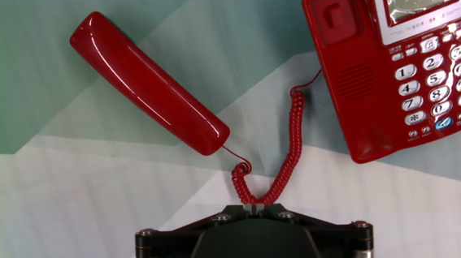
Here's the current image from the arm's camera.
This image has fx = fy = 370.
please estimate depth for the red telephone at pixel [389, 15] 36.3 centimetres
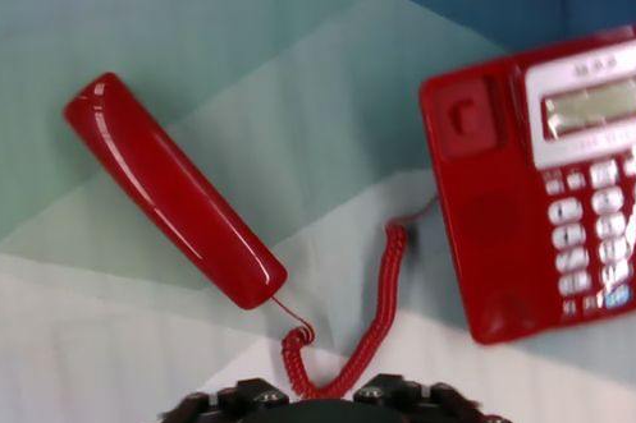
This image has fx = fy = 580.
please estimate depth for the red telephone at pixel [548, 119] 38.0 centimetres
